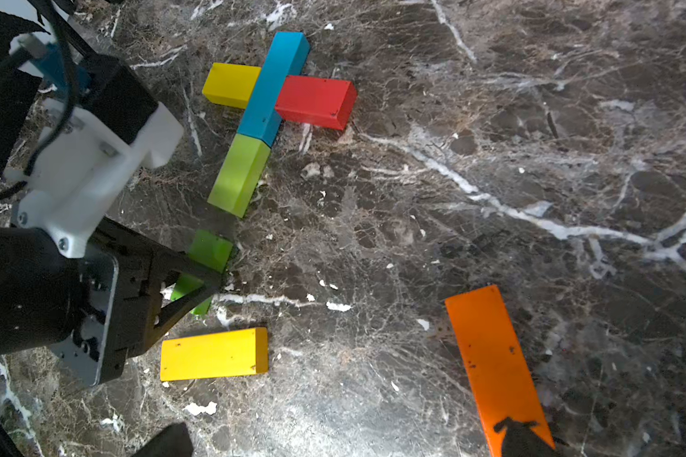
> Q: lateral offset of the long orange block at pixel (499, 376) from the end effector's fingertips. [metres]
right by 0.081 metres
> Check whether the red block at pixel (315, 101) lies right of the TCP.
no
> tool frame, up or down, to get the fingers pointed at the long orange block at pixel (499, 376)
down
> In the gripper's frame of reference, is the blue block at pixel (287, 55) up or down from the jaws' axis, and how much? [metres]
up by 0.116 metres
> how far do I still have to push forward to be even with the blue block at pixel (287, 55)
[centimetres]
23.8 centimetres
